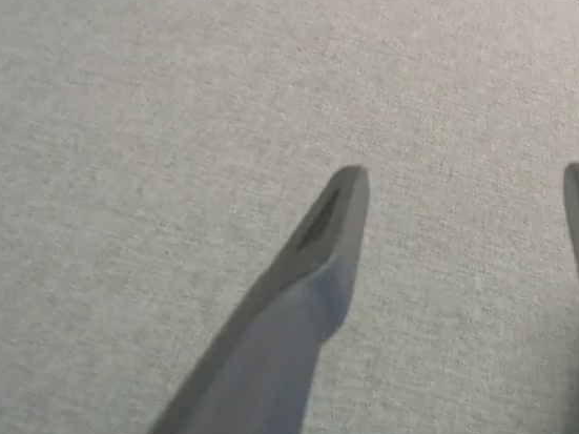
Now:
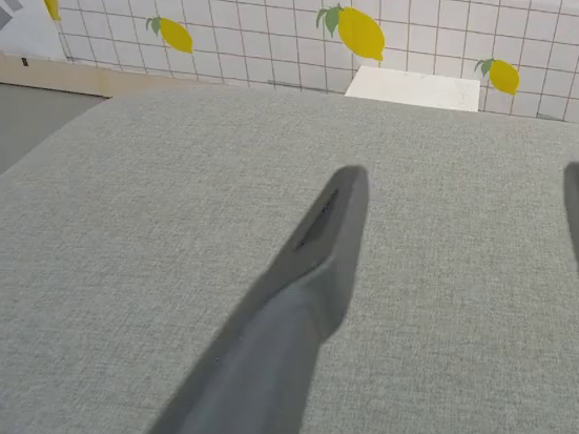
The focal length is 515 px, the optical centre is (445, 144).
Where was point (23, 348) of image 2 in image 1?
[5, 138]
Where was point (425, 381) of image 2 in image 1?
[407, 239]
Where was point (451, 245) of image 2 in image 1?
[447, 114]
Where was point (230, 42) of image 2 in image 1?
out of view
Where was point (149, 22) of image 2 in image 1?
out of view
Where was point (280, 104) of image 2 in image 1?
out of view
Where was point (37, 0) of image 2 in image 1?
out of view
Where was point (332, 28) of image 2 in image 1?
out of view
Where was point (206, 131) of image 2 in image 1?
out of view
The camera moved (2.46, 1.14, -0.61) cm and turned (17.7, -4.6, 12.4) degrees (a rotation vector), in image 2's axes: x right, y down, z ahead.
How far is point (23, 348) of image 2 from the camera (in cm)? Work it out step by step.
Same point in image 1: (5, 138)
Lens distortion: too large to triangulate
Depth by eye ≈ 20.7 cm
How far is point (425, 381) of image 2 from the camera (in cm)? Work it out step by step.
Same point in image 1: (407, 239)
Lens distortion: small
Corrected for the turn = (407, 239) rotated by (-17.7, 4.6, -12.4) degrees = (489, 420)
Shift in x = 489 - 425 = 64 px
Pixels from centre = 489 - 445 = 44 px
Depth = (focal length * move right - pixels from centre * move ahead) / shift = (515 * 2.46 - 44 * (-0.61)) / 64 = (1266.9 - (-26.84)) / 64 = 1293.74 / 64 = 20.2 cm
